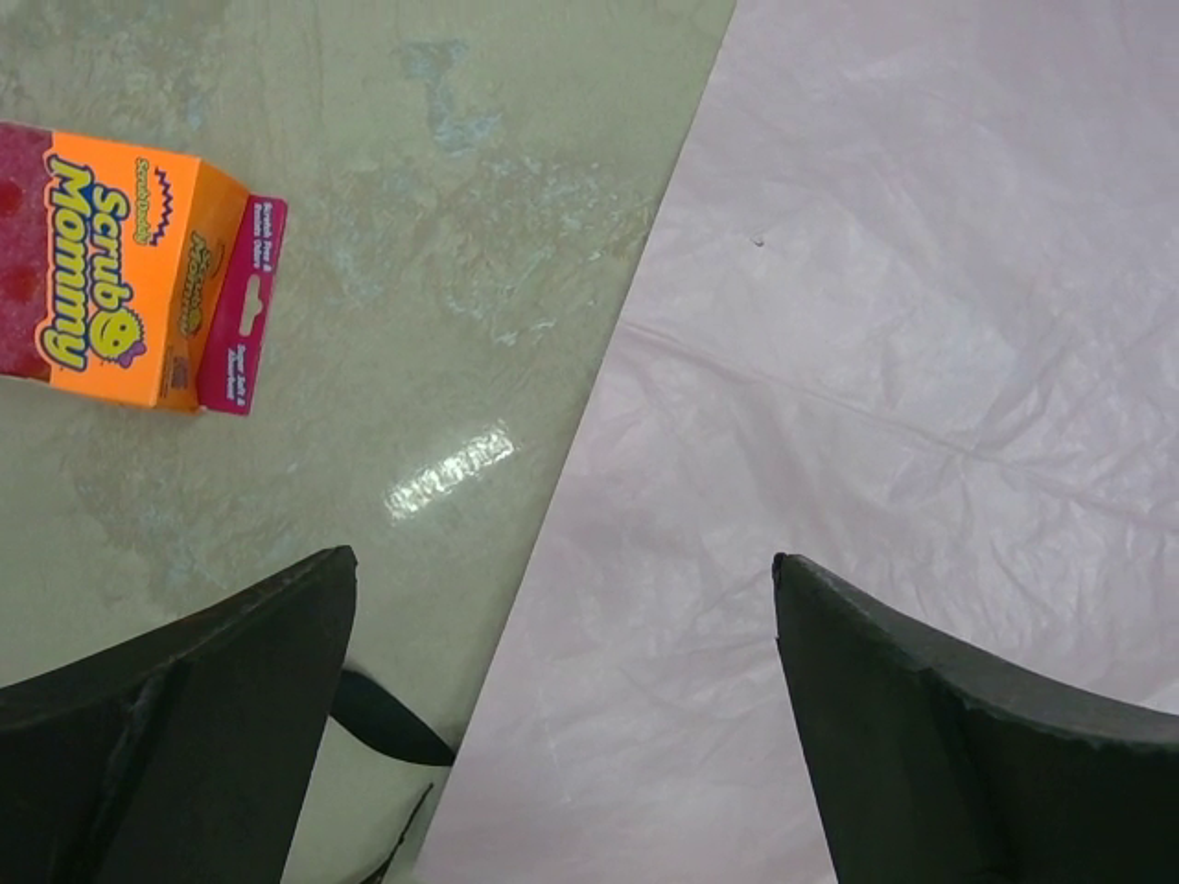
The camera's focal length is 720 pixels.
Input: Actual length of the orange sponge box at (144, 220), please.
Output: ~101 mm
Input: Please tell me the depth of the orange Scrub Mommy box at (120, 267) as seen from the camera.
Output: ~286 mm
